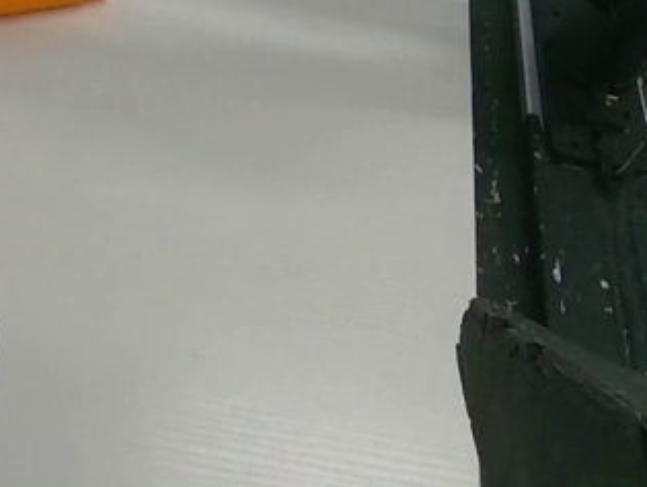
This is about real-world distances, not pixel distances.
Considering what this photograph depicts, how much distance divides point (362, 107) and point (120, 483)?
29.3 cm

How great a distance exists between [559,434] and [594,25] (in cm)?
50.2

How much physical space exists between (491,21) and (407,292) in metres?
0.28

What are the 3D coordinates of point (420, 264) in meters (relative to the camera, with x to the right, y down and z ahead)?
(0.055, 0.012, 0.475)

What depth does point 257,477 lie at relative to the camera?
380mm

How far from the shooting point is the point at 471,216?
0.51 meters

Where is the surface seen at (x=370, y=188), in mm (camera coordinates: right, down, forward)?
(28, -34, 501)

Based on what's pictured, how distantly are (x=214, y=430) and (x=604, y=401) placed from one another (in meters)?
0.31

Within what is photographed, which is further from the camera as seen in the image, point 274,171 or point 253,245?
point 274,171

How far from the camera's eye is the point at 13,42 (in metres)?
0.51

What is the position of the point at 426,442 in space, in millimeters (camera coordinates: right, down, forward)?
(50, 99, 411)

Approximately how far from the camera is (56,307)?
407mm

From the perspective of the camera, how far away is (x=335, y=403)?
41.2 cm

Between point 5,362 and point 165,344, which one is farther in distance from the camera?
point 165,344

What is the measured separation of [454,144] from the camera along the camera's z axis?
539 millimetres

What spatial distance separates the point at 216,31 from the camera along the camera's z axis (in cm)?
55.6

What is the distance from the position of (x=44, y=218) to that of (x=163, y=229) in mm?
66

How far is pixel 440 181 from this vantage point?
1.698 ft

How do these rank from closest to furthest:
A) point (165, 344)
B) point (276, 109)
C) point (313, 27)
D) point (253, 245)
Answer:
point (165, 344)
point (253, 245)
point (276, 109)
point (313, 27)

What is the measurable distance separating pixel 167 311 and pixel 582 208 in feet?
0.89

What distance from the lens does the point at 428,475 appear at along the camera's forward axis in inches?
15.80

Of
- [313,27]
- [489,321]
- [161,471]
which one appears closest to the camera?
[489,321]

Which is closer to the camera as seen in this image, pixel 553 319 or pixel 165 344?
pixel 165 344
